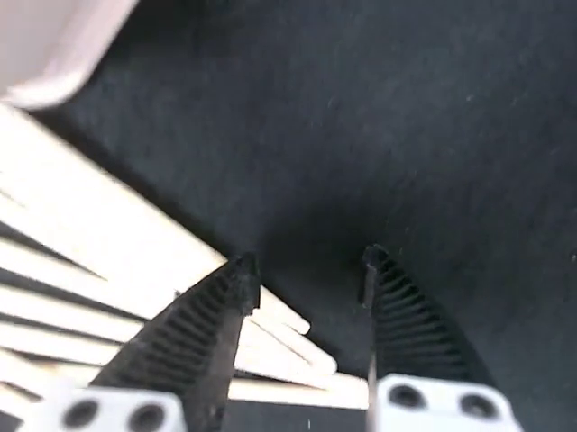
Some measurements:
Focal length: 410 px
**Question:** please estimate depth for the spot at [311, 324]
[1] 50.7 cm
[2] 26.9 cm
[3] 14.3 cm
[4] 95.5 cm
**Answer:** [3]

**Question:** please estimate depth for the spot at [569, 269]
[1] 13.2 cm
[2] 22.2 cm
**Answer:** [1]

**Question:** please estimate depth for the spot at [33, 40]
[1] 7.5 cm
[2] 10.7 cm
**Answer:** [2]

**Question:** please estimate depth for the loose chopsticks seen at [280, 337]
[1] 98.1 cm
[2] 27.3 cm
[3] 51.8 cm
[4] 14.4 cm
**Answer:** [4]

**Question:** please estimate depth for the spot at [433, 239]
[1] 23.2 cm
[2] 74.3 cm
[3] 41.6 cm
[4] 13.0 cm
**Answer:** [4]

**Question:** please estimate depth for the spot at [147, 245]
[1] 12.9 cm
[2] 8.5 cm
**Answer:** [1]

